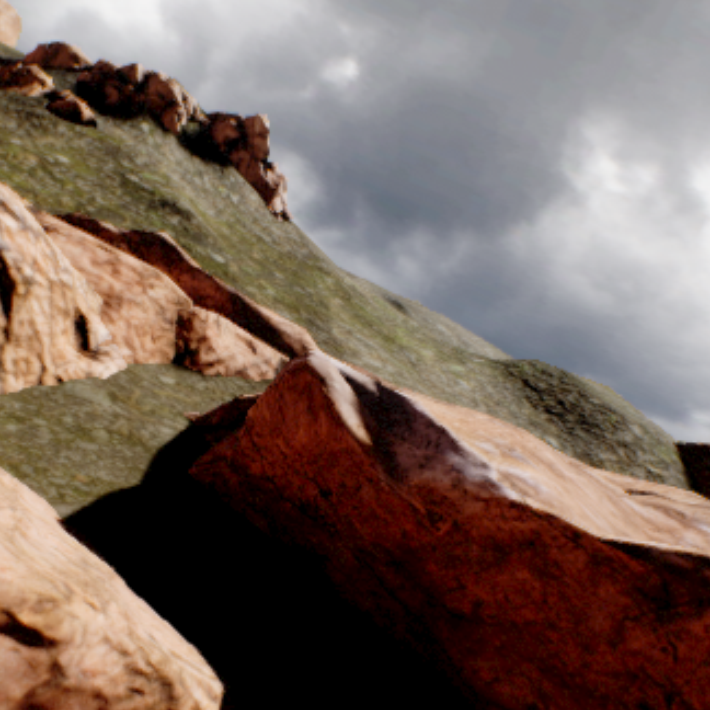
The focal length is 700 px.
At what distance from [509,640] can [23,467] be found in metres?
12.8

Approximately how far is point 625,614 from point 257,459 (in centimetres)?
1050

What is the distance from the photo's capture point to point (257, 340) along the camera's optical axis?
112ft

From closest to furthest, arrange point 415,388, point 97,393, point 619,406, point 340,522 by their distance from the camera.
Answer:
point 340,522 < point 97,393 < point 415,388 < point 619,406

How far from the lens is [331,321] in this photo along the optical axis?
49.7m

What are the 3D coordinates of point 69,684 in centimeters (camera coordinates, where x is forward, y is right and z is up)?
(1001, -442, -510)

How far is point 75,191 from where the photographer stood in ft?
156

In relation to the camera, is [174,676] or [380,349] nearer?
[174,676]

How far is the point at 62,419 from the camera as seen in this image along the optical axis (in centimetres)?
2108

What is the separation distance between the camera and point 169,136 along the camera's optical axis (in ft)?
227

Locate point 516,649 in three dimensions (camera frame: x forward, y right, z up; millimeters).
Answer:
(15212, 3473, -6487)

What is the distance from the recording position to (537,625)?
14.7m

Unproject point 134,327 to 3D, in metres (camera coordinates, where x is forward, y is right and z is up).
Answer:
(28.83, -9.30, 1.08)

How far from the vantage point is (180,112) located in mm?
70750

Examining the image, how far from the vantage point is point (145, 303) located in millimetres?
29971

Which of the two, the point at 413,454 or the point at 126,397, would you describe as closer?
the point at 413,454

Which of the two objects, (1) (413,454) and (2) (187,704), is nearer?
(2) (187,704)

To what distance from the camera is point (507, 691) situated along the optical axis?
15436mm

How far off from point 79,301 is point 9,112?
1511 inches

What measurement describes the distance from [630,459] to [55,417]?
145 ft

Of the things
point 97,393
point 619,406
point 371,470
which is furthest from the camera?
point 619,406

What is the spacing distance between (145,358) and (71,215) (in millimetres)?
16403

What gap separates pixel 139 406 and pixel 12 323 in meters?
5.22
